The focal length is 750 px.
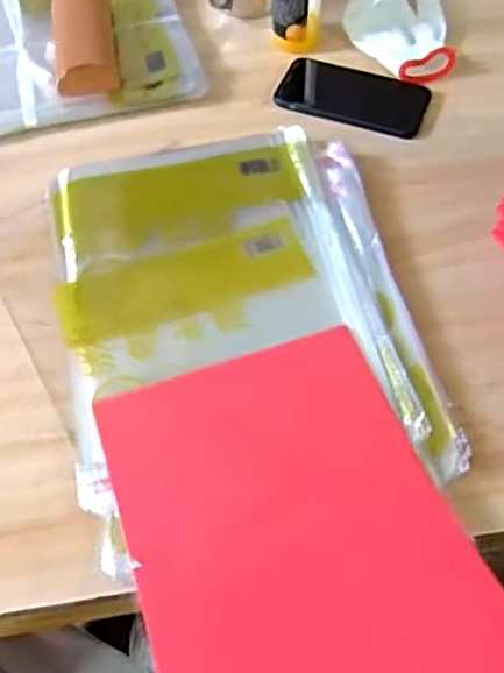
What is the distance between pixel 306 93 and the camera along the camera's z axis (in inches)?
33.80

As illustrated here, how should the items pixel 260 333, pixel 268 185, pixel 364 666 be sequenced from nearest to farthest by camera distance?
pixel 364 666 → pixel 260 333 → pixel 268 185

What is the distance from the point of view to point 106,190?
0.686 metres

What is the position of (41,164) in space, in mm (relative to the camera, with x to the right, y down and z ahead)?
(-201, -164, 708)

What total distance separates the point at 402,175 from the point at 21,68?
0.408 meters

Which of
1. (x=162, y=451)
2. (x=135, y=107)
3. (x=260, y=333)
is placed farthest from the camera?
(x=135, y=107)

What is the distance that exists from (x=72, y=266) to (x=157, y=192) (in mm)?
105

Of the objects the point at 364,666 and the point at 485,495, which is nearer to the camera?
the point at 364,666

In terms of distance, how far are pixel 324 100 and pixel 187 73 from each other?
180 mm

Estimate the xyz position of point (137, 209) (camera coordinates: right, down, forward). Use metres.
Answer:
(-0.102, -0.114, 0.666)

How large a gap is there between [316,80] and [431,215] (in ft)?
0.880

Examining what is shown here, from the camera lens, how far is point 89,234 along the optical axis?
0.652 m

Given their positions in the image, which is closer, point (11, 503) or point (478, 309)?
point (11, 503)

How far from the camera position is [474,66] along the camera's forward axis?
0.779m

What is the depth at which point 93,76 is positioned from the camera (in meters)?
0.728

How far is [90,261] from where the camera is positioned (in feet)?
2.068

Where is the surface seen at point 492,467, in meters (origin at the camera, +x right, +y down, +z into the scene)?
(0.174, 0.094, 0.550)

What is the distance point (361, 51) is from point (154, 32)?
0.734 ft

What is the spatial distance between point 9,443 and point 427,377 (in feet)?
1.045

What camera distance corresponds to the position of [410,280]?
63.0 centimetres

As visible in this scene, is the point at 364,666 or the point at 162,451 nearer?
the point at 364,666

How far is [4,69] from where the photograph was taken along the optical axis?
0.766m

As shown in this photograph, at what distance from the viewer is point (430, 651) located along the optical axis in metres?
0.421
